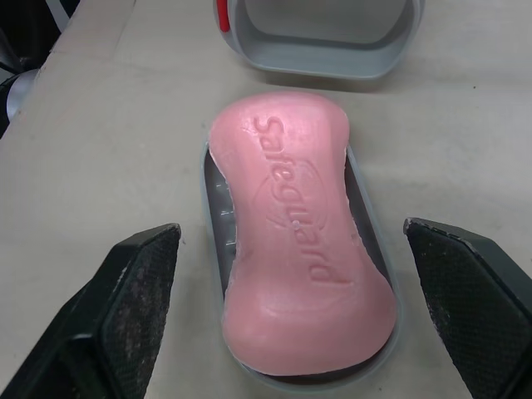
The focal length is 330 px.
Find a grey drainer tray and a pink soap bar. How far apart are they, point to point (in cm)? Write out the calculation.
Grey drainer tray: pixel (214, 209), depth ~ 11.9 cm
Pink soap bar: pixel (295, 241), depth ~ 8.7 cm
Difference in the image plane ~ 2.8 cm
Depth difference = 11.9 - 8.7 = 3.2 cm
Distance = sqrt(difference in the image plane**2 + depth difference**2) = sqrt(2.8**2 + 3.2**2) = 4.3 cm
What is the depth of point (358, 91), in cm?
14.2
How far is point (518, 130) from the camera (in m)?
0.133
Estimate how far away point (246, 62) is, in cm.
15.0
